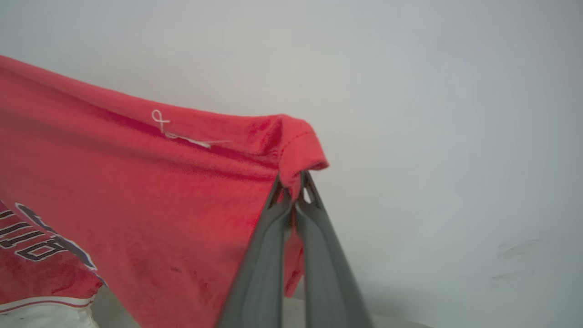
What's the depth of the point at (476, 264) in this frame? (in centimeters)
Somewhere near 47.4 cm.

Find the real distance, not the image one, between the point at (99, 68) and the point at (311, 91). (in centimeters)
Roughly 36.6 cm in a straight line.

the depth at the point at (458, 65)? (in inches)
Estimated at 11.9 in.

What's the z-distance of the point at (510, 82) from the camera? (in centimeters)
Close to 30.3 cm.

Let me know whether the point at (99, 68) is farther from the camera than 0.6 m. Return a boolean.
False

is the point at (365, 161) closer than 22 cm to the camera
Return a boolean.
False

